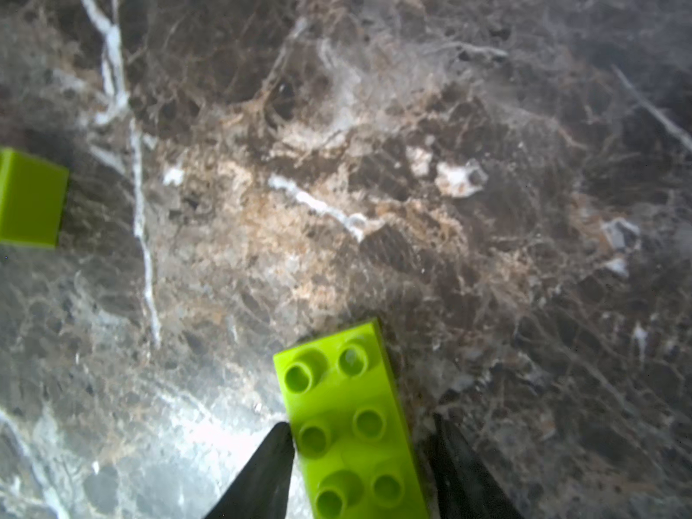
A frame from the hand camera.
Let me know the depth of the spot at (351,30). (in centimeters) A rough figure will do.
Its depth is about 11 cm.
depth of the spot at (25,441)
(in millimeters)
It's roughly 124 mm from the lens.
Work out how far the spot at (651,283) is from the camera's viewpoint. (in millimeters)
Depth: 87 mm.
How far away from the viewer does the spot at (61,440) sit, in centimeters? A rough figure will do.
It's 12 cm away.
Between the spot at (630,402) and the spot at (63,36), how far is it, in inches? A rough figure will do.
I'd say 10 in.
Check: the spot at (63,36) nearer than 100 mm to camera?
No
